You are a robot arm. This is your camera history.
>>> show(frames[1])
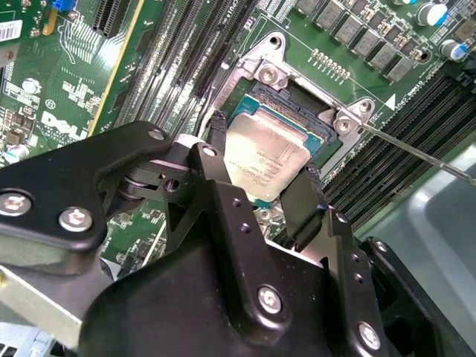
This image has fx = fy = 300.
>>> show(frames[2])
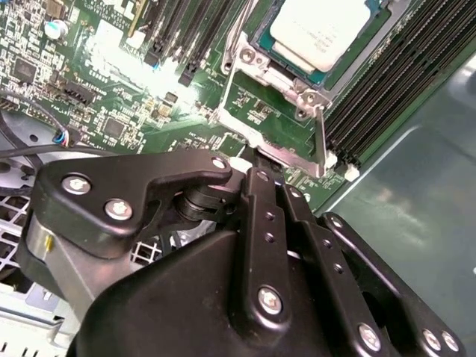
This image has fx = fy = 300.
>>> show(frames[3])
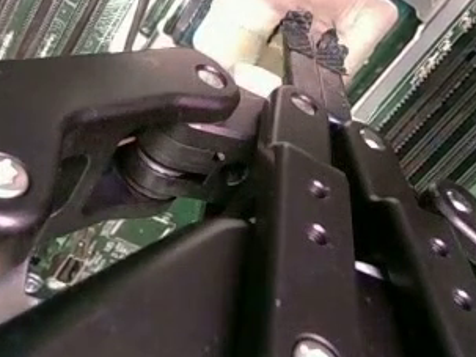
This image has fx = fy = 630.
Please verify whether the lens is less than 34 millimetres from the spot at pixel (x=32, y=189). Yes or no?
No.
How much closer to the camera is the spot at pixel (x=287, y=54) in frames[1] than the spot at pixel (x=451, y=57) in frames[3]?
35 millimetres.
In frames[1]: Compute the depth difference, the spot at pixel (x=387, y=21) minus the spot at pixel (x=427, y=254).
-27 millimetres.
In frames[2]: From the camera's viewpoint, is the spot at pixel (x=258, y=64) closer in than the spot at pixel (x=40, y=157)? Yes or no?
Yes.
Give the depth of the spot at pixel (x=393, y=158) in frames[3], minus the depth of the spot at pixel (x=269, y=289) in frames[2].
57 millimetres.
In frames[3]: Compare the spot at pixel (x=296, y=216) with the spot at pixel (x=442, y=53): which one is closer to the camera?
The spot at pixel (x=296, y=216).
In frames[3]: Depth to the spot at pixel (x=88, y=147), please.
92 millimetres.
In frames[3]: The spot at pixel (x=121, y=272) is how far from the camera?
74 millimetres.
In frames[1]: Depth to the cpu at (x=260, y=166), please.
146 millimetres.
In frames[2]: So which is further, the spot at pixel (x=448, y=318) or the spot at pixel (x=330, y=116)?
The spot at pixel (x=330, y=116).
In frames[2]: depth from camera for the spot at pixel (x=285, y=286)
68 millimetres.
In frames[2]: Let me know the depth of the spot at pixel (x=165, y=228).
104 millimetres.
